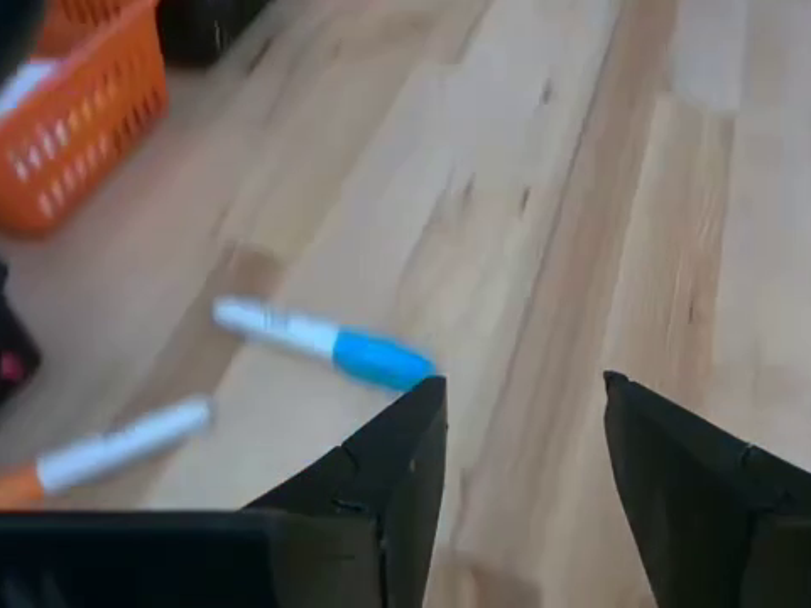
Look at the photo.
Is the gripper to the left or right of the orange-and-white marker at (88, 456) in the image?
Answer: Right.
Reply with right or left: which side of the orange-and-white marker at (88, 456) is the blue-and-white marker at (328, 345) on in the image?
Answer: Right.
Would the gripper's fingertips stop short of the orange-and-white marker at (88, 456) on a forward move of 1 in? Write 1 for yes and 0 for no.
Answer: 1
